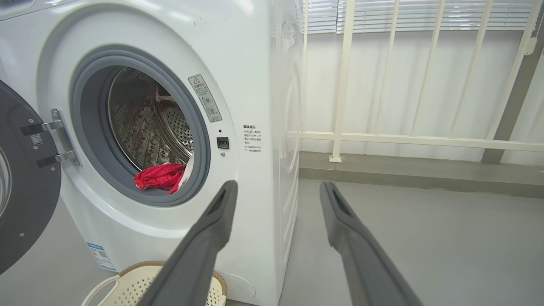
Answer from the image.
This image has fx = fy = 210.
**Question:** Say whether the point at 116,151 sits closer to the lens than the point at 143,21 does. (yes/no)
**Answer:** No

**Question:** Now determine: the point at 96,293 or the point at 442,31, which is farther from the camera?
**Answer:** point at 442,31

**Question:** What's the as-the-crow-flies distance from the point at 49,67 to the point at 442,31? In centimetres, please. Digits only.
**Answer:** 152.5

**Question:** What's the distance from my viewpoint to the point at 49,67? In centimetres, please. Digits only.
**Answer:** 39.6

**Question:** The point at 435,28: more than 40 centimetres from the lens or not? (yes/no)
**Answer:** Yes

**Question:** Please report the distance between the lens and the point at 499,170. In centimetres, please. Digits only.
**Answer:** 109.5

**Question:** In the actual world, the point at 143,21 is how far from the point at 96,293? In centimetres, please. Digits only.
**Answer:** 62.5

